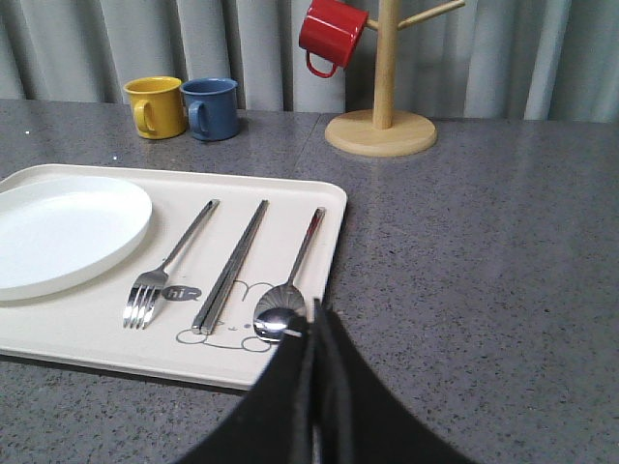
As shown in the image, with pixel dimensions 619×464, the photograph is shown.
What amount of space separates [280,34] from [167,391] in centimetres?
55.9

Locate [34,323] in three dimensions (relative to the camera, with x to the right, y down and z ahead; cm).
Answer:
(-19.7, 7.4, 34.7)

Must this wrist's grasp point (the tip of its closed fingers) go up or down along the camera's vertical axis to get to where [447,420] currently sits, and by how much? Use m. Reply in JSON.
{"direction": "down", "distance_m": 0.081}

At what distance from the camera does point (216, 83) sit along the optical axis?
656 millimetres

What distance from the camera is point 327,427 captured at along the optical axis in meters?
0.078

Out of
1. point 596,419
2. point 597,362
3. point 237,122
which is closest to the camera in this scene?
point 596,419

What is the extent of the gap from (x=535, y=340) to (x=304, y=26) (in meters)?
0.433

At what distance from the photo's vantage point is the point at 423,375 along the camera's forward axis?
299mm

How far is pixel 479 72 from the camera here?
26.08 inches

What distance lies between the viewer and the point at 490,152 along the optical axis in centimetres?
58.7

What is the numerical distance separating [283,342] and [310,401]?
0.015m

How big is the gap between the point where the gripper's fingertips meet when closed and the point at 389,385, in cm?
19.6

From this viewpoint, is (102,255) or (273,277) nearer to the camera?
(273,277)

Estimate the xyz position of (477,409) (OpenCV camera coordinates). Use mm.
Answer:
(99, 109, 278)

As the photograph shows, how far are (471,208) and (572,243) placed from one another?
0.305 feet

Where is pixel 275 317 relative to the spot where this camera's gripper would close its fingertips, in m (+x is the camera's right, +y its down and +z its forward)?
(-0.025, 0.036, 0.217)

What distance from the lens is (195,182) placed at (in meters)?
0.527

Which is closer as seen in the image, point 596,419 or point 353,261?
point 596,419

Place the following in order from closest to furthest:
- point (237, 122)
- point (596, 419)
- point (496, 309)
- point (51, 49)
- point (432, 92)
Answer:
point (596, 419) → point (496, 309) → point (237, 122) → point (432, 92) → point (51, 49)

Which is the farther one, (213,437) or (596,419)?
(596,419)

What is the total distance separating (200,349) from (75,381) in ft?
0.256

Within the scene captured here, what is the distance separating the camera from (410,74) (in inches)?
27.48

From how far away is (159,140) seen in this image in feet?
2.125

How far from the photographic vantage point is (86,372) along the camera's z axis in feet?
1.015

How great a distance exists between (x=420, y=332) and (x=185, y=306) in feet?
0.567

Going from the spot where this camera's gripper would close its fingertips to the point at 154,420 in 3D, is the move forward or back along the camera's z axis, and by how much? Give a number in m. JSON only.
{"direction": "forward", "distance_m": 0.161}

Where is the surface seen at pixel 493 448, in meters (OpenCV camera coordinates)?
(0.101, 0.122, 0.258)
